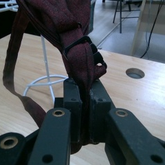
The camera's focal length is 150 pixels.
Looking at point (x=141, y=98) and point (x=98, y=60), the camera sits closer to point (x=98, y=60).
As the crow flies, point (x=145, y=41) to point (x=141, y=98) is 164.9 centimetres.
Going straight from point (x=126, y=101) to point (x=118, y=82) covers 6.6 centimetres.
The straight-line distance between point (x=3, y=89) and point (x=119, y=23) is 262.6 centimetres.
Weighing point (x=3, y=89) against point (x=119, y=23) for camera distance, the nearer is point (x=3, y=89).
